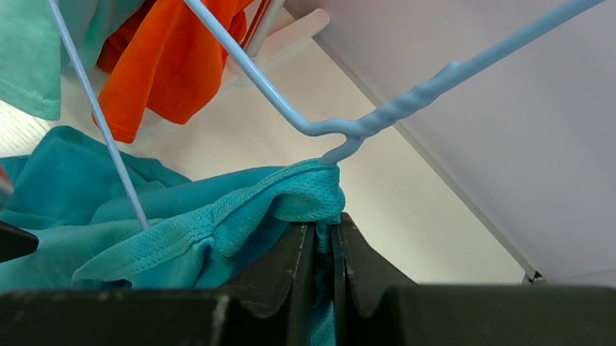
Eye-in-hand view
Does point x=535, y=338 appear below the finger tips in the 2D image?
Yes.
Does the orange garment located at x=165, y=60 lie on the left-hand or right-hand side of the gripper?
Pretty sure it's left.
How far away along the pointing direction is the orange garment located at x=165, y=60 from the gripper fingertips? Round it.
Something like 0.18 m.
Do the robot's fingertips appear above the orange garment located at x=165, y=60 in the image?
No.
